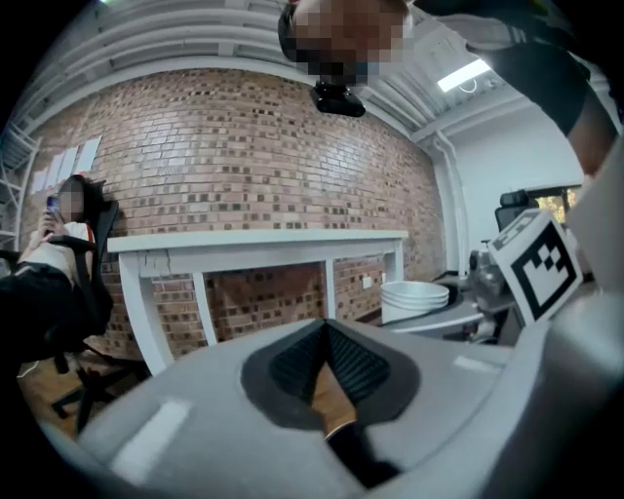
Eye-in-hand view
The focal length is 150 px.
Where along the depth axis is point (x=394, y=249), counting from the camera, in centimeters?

45.4 centimeters

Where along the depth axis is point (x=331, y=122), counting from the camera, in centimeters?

103.8 centimeters

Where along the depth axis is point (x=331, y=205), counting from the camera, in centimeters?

100.8 centimeters

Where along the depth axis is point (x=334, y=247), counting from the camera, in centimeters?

34.4 centimeters

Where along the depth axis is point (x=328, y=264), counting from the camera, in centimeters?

87.2 centimeters

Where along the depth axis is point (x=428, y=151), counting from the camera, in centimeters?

203.6 centimeters

